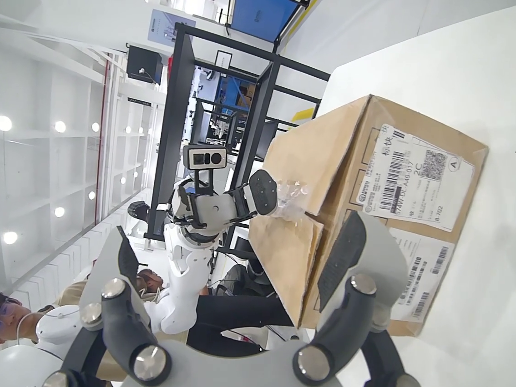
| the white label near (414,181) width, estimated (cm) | 8.3 |
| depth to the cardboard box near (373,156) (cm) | 21.1 |
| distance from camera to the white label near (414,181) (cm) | 22.1 |
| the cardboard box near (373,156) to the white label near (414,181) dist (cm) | 5.6 |
